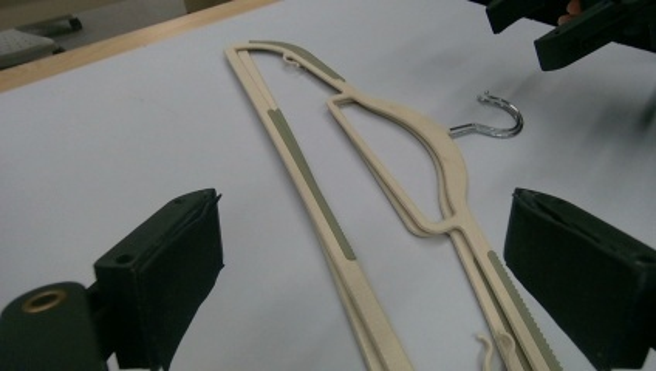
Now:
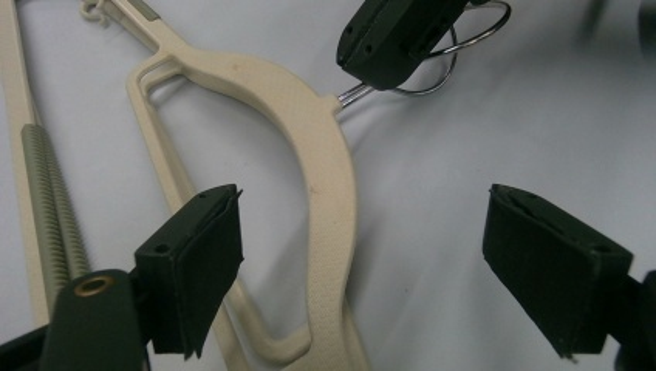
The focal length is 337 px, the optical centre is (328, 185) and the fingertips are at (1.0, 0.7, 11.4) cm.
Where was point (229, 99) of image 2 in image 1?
[385, 118]
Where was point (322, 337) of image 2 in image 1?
[459, 211]
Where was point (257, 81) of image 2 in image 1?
[405, 115]
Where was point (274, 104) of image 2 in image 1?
[418, 126]
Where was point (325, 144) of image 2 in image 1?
[450, 145]
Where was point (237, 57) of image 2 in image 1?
[391, 103]
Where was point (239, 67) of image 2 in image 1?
[393, 107]
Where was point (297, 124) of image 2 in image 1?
[434, 132]
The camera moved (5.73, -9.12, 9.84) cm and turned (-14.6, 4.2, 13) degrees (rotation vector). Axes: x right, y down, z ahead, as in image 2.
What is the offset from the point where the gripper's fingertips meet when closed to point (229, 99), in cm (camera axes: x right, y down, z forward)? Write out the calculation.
Match in image 1: (385, 118)
Lens distortion: small
Without the rotation = (385, 118) rotated by (14.6, -4.2, -13) degrees = (336, 14)
Parallax in x = 336 - 229 = 107 px
Pixels from centre = 336 - 328 = 8 px
Depth = (focal length * move right - pixels from centre * move ahead) / parallax = (337 * 5.73 - 8 * 9.84) / 107 = (1931.01 - 78.72) / 107 = 1852.29 / 107 = 17.3 cm
Right of the camera = (x - centre x) * depth / focal length = (229 - 328) * 17.3 / 337 = -5.1 cm
Down from the camera = (y - centre y) * depth / focal length = (99 - 185) * 17.3 / 337 = -4.4 cm
Offset = (right, down, depth) - fingertips = (-5.1, -4.4, 17.3) - (1.0, 0.7, 11.4) = (-6.1, -5.1, 5.9) cm
Is that point where the fingertips would close? no
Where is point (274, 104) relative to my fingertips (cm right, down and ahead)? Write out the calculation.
Match in image 1: (418, 126)
Lens distortion: small
Without the rotation = (418, 126) rotated by (14.6, -4.2, -13) degrees = (372, 16)
Parallax in x = 372 - 274 = 98 px
Pixels from centre = 372 - 328 = 44 px
Depth = (focal length * move right - pixels from centre * move ahead) / parallax = (337 * 5.73 - 44 * 9.84) / 98 = (1931.01 - 432.96) / 98 = 1498.05 / 98 = 15.3 cm
Right of the camera = (x - centre x) * depth / focal length = (274 - 328) * 15.3 / 337 = -2.5 cm
Down from the camera = (y - centre y) * depth / focal length = (104 - 185) * 15.3 / 337 = -3.7 cm
Offset = (right, down, depth) - fingertips = (-2.5, -3.7, 15.3) - (1.0, 0.7, 11.4) = (-3.5, -4.4, 3.9) cm
Is that point where the fingertips would close? no
